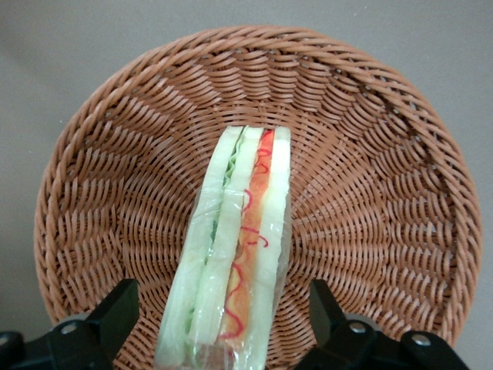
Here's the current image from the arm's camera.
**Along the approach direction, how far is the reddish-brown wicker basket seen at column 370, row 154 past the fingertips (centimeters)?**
7 cm.

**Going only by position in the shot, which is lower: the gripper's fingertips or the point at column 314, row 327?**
The point at column 314, row 327.

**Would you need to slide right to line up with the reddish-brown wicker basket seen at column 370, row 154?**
Yep.

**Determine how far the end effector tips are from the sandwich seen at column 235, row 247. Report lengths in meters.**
0.03 m.

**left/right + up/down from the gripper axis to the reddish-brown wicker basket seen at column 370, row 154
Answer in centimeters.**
Right 10 cm / up 7 cm.

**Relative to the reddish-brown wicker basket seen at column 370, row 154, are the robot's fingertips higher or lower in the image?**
Lower.

